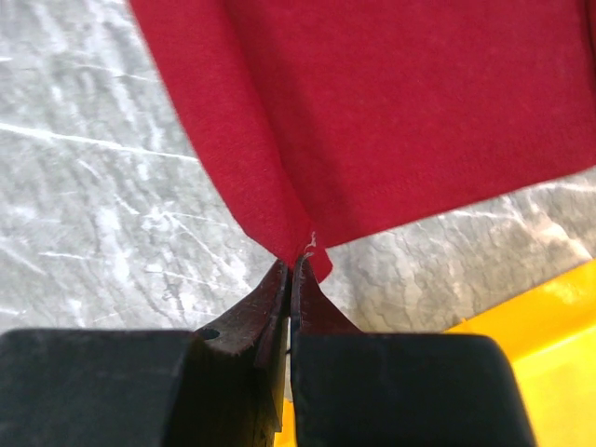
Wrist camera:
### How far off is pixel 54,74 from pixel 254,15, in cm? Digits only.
11.9

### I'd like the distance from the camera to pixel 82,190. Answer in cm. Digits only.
22.2

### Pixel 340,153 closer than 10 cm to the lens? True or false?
false

